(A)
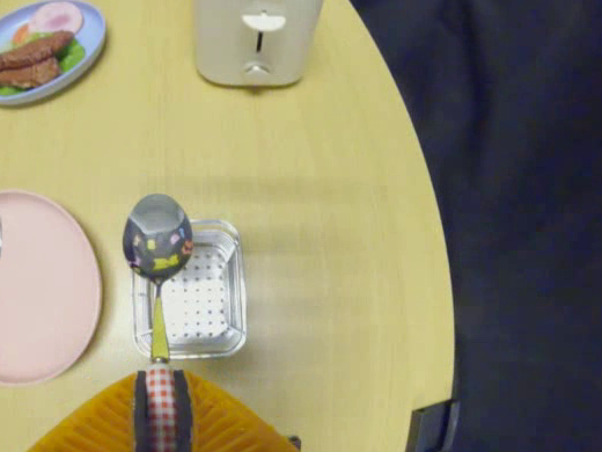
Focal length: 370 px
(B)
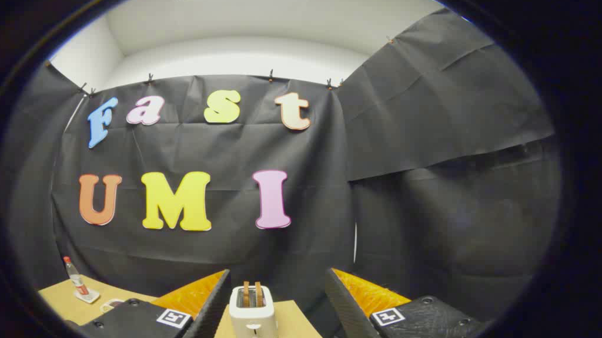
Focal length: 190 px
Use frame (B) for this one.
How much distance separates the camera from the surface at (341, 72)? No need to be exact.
approximately 54 in

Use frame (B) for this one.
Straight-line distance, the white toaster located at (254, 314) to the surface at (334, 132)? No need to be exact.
approximately 42 in

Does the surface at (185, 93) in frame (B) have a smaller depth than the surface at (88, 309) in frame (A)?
no

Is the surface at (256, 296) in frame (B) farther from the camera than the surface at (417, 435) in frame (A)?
yes

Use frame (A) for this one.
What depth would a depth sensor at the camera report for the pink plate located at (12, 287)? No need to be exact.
approximately 10 in

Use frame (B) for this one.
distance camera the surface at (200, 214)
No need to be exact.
approximately 29 in

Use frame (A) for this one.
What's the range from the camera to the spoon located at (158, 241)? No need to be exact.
approximately 7 in

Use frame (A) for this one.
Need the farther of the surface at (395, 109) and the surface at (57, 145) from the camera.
the surface at (395, 109)

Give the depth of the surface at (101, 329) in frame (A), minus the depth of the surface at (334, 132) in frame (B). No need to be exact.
-32 in

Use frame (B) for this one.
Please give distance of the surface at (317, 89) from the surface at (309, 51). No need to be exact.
approximately 21 in

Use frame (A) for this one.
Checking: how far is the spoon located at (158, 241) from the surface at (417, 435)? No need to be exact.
approximately 14 in

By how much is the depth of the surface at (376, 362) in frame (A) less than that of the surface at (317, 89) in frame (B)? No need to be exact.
34 in

